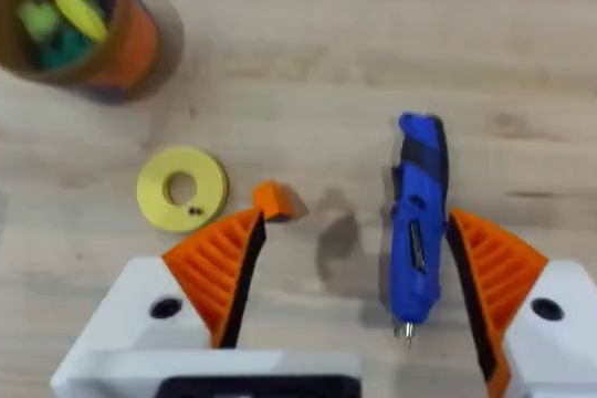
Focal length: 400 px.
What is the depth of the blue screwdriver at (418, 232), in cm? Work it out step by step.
True span ≈ 20.2 cm
Opposite edges: (416, 328), (422, 115)
Span in the image = √((422 − 416)² + (328 − 115)²) = 213 px
Depth = focal length × true span ÷ span in the image = 400 × 20.2 ÷ 213 = 37.9 cm
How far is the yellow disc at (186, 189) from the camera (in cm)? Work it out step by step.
True span ≈ 9.2 cm
Opposite edges: (137, 189), (227, 189)
Span in the image = 227 − 137 = 90 px
Depth = focal length × true span ÷ span in the image = 400 × 9.2 ÷ 90 = 40.9 cm
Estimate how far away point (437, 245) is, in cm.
37.8
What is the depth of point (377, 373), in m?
0.405
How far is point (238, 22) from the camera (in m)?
0.446
